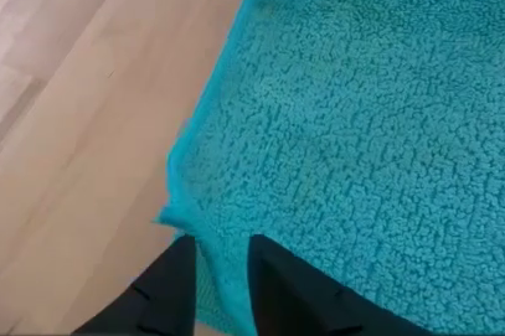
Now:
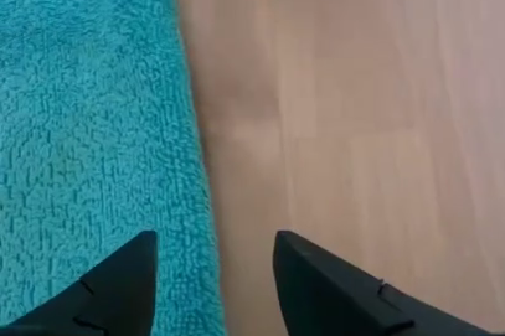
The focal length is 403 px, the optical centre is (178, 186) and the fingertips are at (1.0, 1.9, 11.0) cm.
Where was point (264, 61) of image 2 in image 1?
out of view
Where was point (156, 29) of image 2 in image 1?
out of view
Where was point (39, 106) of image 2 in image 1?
[424, 86]
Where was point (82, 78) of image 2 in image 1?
[492, 80]
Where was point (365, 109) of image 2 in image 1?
out of view
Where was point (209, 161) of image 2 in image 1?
out of view
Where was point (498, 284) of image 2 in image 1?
out of view
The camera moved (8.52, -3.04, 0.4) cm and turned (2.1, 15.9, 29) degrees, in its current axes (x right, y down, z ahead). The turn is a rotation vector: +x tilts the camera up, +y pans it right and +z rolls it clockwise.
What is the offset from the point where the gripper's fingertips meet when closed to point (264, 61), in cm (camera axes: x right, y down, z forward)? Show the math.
In image 1: out of view, so can't triangulate
Depth by eye ≈ 15.9 cm
Right of the camera = (x − centre x) × depth ÷ focal length = (264 − 178) × 15.9 ÷ 403 = 3.4 cm
Down from the camera = (y − centre y) × depth ÷ focal length = (61 − 186) × 15.9 ÷ 403 = -4.9 cm
From the fingertips = (right, down, depth) − fingertips = (3.4, -4.9, 15.9) − (1.0, 1.9, 11.0) = (2.4, -6.8, 4.9) cm
Between the fingers? no
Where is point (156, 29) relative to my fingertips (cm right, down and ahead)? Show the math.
In image 1: out of view, so can't triangulate
Depth by eye ≈ 17.1 cm
Right of the camera = (x − centre x) × depth ÷ focal length = (156 − 178) × 17.1 ÷ 403 = -0.9 cm
Down from the camera = (y − centre y) × depth ÷ focal length = (29 − 186) × 17.1 ÷ 403 = -6.7 cm
From the fingertips = (right, down, depth) − fingertips = (-0.9, -6.7, 17.1) − (1.0, 1.9, 11.0) = (-1.9, -8.6, 6.1) cm
Between the fingers? no
